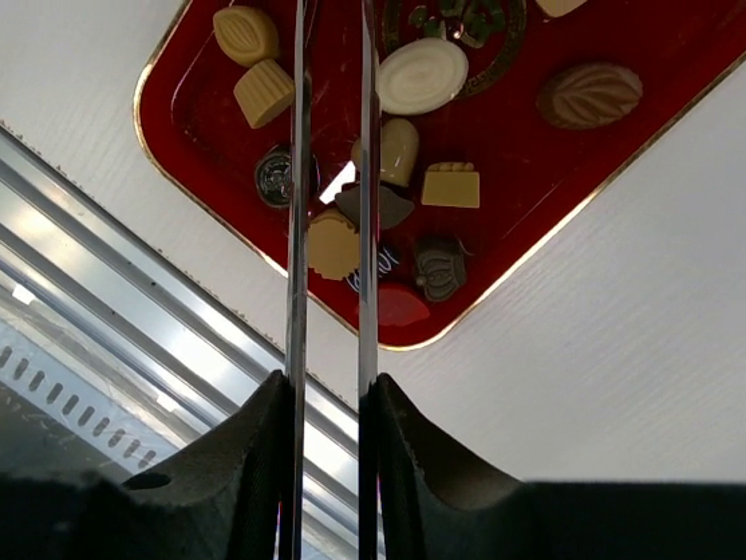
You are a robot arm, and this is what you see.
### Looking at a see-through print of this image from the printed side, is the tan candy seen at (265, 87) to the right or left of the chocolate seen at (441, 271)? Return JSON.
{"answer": "left"}

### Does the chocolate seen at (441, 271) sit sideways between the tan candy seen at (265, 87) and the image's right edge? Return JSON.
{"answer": "yes"}

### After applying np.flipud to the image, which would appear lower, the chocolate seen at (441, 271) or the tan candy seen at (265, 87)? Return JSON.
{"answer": "the tan candy"}

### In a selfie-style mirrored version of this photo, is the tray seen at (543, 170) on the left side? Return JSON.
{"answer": "yes"}

